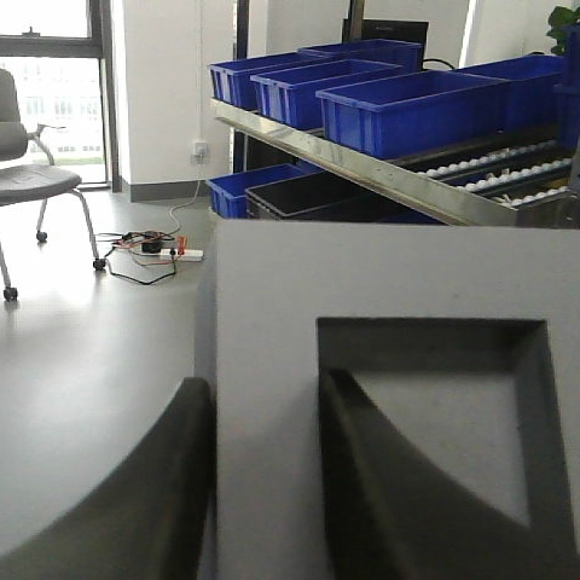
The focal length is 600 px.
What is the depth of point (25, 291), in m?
2.553
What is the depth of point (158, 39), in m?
3.497
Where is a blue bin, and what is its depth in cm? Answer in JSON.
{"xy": [392, 117], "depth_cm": 164.4}
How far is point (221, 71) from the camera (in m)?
2.598
